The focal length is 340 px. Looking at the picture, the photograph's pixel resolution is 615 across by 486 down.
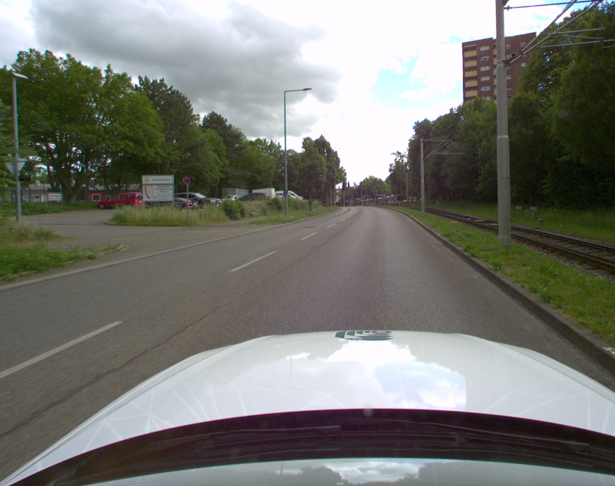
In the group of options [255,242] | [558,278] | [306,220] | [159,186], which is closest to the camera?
[558,278]

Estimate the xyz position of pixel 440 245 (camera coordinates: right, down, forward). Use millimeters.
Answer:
(4415, 87, 10943)

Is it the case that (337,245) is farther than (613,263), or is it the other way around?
(337,245)

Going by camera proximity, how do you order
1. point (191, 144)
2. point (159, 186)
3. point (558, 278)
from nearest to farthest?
point (558, 278) → point (159, 186) → point (191, 144)

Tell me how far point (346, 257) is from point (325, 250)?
1.37m

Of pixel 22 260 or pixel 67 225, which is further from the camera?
pixel 67 225

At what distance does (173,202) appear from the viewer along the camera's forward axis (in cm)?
2345

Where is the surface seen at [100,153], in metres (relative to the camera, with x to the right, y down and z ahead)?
(-22.57, -10.02, 41.32)

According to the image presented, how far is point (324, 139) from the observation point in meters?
49.3

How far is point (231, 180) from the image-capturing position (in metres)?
64.2

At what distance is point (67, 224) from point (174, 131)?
23.4 metres

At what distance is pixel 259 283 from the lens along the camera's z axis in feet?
22.4

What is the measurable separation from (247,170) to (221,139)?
1378 centimetres

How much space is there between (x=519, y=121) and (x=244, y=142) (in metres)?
59.5

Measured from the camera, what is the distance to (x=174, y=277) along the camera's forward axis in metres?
7.75

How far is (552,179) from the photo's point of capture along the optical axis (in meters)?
26.7

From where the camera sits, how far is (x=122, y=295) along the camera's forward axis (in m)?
6.40

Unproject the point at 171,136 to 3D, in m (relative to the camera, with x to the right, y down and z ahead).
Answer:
(-16.19, -12.86, 43.56)

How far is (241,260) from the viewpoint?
9.58m

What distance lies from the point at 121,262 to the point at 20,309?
3.93 meters

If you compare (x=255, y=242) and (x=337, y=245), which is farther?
(x=255, y=242)

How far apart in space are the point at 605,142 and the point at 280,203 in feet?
99.7

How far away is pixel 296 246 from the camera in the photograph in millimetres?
11956
